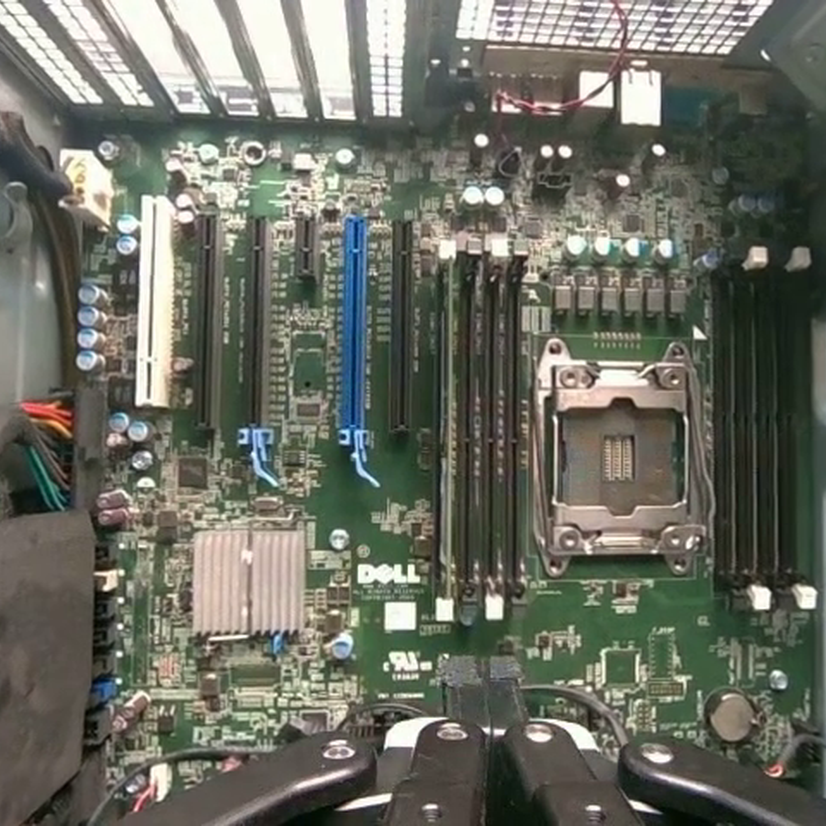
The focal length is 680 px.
Pulling the grey heatsink toward the side edge of the photo it's farthest from: left or right? right
If the robot grabbed the CPU socket when it meant to grab the grey heatsink, did it err to the right or left? right
For the CPU socket to be kept by the crop, which half of the frame should be trimmed off, right or left? left
